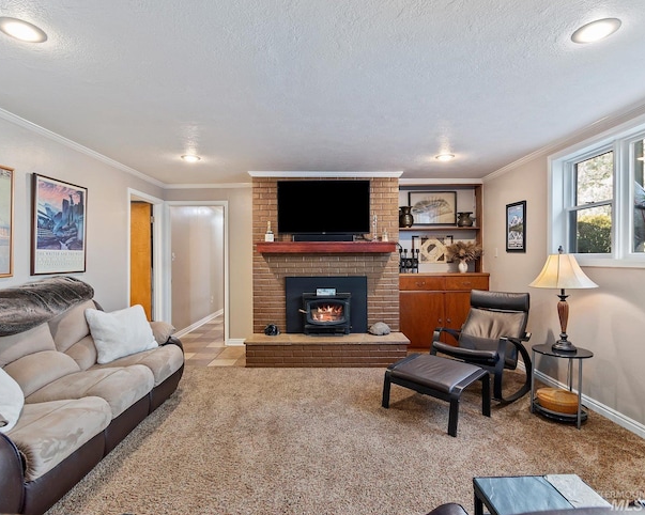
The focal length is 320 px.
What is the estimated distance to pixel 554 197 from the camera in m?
3.18

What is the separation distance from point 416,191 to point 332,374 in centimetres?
291

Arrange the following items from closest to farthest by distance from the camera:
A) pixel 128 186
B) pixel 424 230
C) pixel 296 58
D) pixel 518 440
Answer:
pixel 296 58 < pixel 518 440 < pixel 128 186 < pixel 424 230

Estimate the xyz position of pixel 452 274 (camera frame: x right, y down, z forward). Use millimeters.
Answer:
(1823, 232, 4490)

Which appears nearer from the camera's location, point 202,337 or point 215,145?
point 215,145

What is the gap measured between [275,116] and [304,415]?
2.42m

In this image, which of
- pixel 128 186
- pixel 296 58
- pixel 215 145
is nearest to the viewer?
pixel 296 58

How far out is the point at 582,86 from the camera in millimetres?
2027

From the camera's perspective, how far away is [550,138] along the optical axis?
2.98 m

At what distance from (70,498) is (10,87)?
2.46 meters

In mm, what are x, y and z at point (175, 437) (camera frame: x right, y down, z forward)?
(-1060, 1306, 2361)

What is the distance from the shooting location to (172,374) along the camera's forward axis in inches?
113

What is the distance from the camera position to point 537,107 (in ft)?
7.65

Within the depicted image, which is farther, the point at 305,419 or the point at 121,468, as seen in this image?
the point at 305,419

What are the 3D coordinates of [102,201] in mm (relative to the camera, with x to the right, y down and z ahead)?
(-2400, -612, 3555)

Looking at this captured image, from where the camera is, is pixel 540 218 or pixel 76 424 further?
pixel 540 218

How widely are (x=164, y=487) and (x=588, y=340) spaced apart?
11.1ft

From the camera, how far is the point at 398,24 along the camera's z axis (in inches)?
57.8

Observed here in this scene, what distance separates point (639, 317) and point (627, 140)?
1.36 metres

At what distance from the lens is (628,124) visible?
2371 mm

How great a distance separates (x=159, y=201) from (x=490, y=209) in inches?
186

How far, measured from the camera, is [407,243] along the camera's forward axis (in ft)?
15.9

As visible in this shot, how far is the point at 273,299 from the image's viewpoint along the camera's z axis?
14.2 feet
